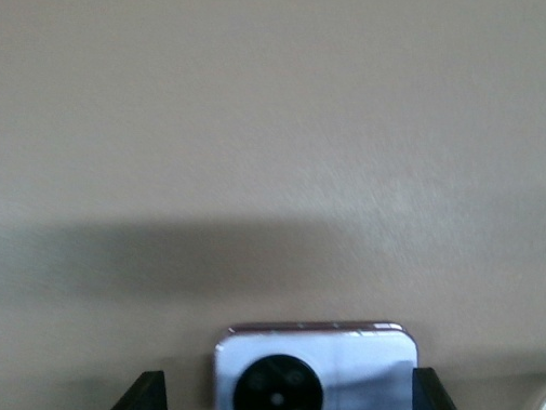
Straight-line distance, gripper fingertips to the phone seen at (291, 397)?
0.8 centimeters

